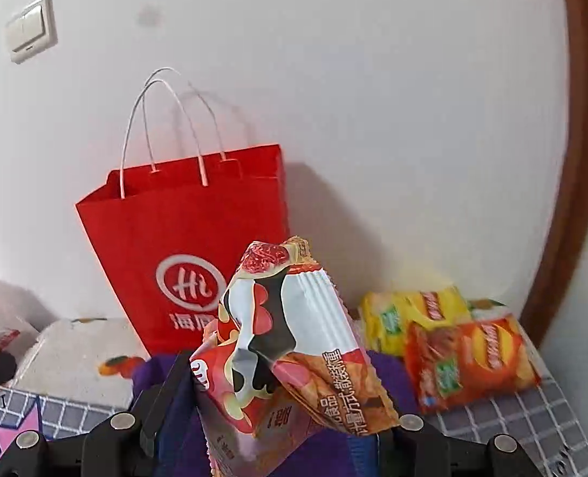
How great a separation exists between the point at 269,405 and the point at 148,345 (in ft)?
1.38

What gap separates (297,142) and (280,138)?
2.2 centimetres

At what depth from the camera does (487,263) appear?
0.51m

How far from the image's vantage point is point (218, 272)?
1.170 feet

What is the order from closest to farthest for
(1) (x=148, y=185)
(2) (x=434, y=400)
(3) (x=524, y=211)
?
(2) (x=434, y=400) < (1) (x=148, y=185) < (3) (x=524, y=211)

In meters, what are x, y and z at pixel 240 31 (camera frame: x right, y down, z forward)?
(-0.057, -0.248, 0.335)

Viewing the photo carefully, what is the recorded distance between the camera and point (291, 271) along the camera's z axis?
93 millimetres

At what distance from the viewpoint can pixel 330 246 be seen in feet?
1.60

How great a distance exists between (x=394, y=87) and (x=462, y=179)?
0.546 feet

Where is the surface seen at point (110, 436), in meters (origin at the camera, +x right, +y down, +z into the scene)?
(-0.042, 0.045, 0.058)

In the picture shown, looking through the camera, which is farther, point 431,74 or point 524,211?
point 524,211

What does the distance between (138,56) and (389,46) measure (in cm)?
30.7

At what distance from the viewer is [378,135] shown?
406mm

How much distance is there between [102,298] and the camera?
0.53 metres

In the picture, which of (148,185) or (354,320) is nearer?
(148,185)

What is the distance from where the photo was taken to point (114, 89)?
357 mm

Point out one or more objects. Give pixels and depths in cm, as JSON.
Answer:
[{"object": "grey checked cover", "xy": [531, 424], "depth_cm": 29.4}, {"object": "red panda-print snack packet", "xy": [288, 354], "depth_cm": 7.9}, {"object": "red bag", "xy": [175, 230], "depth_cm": 33.0}]

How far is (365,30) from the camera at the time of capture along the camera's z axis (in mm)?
338
